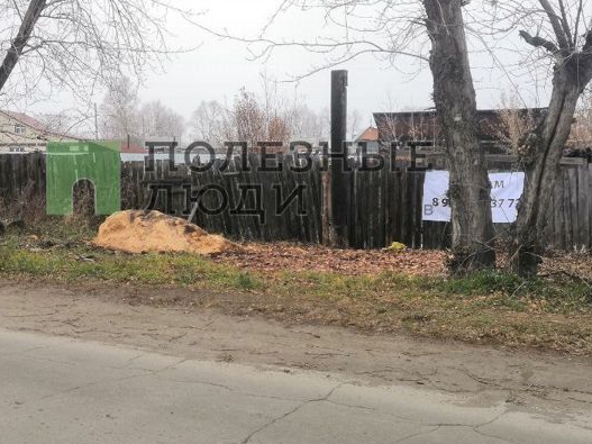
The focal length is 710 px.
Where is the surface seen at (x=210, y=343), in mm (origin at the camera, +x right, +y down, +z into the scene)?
(-763, 1075, 6340)

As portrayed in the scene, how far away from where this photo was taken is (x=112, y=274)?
29.7 feet

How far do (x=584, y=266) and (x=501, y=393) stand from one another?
5948 millimetres

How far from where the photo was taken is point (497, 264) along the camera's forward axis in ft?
29.9

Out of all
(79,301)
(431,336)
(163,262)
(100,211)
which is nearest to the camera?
(431,336)

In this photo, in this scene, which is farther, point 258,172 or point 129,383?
point 258,172

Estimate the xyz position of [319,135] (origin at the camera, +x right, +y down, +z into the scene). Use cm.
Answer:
(126, -471, 3871)

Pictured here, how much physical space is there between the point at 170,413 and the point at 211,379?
0.76 meters

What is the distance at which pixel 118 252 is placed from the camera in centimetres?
1144

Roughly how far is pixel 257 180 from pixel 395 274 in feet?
17.6

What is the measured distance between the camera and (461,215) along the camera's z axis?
28.4 ft

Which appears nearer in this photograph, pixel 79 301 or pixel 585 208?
pixel 79 301

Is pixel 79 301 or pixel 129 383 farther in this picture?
pixel 79 301

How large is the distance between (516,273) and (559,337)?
6.71ft

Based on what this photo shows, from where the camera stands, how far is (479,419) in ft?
15.3

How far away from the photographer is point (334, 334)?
664 cm

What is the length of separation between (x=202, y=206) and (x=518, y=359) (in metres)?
9.49

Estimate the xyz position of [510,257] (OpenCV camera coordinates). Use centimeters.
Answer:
(243, 40, 831)

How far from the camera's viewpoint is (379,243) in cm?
1321

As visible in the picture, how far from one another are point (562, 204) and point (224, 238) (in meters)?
5.86

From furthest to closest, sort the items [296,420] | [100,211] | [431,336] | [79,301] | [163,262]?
[100,211] > [163,262] > [79,301] > [431,336] > [296,420]

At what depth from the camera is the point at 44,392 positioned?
16.2 ft

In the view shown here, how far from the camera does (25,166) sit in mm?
16345
